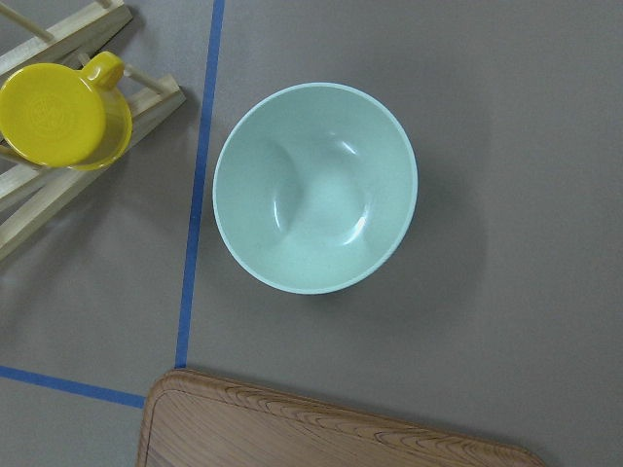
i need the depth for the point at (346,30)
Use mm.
The distance between the lens and the point at (346,30) is 348 millimetres.

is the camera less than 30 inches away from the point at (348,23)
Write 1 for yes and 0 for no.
1

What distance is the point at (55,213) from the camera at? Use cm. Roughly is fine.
From the viewpoint of this photo, the point at (55,213) is 42 centimetres away.

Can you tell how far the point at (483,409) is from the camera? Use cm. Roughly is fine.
The point at (483,409) is at a depth of 30 centimetres.

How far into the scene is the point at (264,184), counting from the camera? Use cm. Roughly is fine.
The range from the camera to the point at (264,184) is 33 centimetres.

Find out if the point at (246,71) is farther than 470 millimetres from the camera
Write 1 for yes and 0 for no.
0

